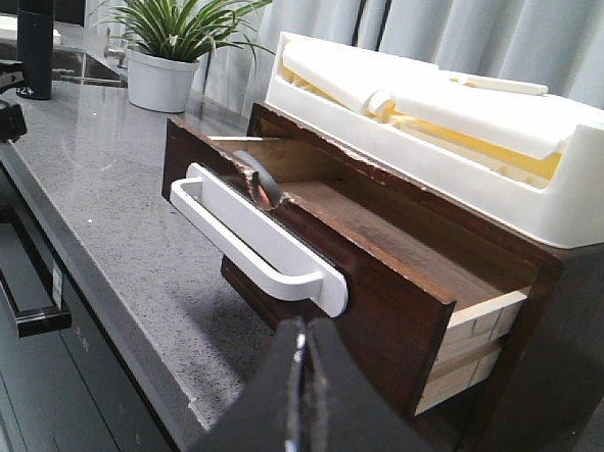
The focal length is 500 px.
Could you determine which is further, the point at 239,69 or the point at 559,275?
the point at 239,69

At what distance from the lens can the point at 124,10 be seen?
114.3cm

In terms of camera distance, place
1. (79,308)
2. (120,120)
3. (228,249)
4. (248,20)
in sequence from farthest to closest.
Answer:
(248,20), (120,120), (79,308), (228,249)

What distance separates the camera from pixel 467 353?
28.3cm

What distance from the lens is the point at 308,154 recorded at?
555mm

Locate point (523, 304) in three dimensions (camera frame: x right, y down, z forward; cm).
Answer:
(13.3, 4.7, 30.1)

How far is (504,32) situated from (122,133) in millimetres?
740

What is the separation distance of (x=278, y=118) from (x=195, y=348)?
0.757ft

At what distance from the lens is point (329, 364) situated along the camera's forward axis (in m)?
0.09

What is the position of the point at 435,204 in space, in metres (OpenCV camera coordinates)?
(0.093, -0.015, 0.345)

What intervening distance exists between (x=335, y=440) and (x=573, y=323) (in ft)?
1.05

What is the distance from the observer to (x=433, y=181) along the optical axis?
355 mm

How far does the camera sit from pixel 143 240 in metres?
0.63

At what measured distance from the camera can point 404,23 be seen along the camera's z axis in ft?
3.25

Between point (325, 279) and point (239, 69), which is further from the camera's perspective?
point (239, 69)

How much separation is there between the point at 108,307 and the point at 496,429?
393 millimetres

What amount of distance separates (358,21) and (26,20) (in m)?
0.70

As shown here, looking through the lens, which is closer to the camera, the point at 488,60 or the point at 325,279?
the point at 325,279

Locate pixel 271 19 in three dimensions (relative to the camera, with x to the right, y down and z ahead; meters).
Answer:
(-0.079, -0.535, 1.299)

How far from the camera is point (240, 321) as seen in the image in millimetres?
517

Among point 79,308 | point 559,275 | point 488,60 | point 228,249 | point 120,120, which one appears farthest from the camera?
point 120,120

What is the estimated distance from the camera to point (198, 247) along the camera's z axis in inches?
25.40

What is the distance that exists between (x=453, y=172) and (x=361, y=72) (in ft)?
0.46
